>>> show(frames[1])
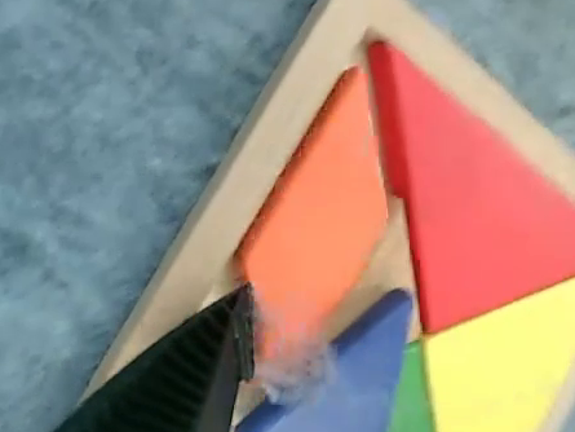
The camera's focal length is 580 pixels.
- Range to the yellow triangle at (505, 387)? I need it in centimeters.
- 15 centimeters
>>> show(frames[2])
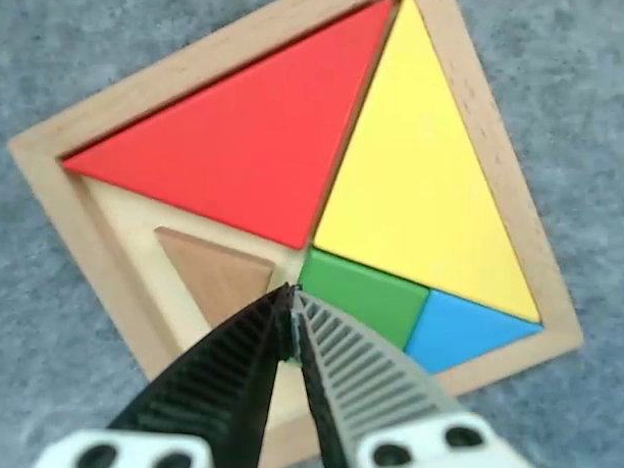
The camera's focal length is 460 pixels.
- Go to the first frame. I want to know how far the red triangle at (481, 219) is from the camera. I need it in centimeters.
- 14 centimeters
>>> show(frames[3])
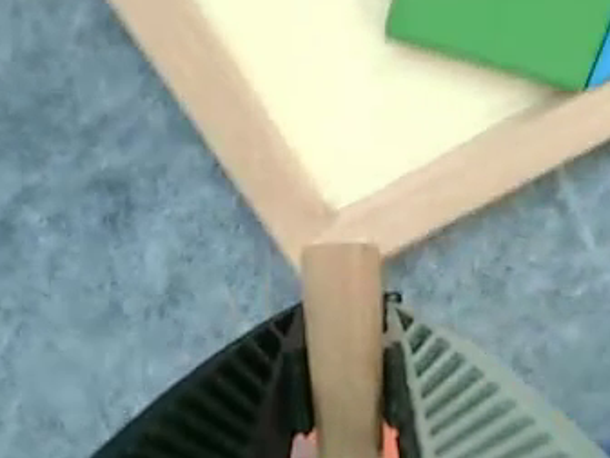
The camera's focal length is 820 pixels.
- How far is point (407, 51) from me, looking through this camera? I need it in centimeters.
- 14 centimeters
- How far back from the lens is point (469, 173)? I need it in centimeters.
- 15 centimeters
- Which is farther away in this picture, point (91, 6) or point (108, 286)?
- point (108, 286)
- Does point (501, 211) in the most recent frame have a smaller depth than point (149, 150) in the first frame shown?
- no
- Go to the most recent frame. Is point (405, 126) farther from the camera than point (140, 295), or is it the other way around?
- point (140, 295)
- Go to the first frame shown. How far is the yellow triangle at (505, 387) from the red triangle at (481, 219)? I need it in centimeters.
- 5 centimeters
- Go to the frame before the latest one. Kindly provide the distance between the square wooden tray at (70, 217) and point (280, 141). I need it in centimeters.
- 6 centimeters
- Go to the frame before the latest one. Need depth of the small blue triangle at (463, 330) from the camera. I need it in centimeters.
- 13 centimeters
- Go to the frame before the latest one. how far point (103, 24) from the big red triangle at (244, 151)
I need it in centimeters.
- 5 centimeters
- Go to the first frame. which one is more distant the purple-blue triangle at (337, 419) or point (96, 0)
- the purple-blue triangle at (337, 419)
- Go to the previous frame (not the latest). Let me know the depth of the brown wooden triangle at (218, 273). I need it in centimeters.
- 13 centimeters
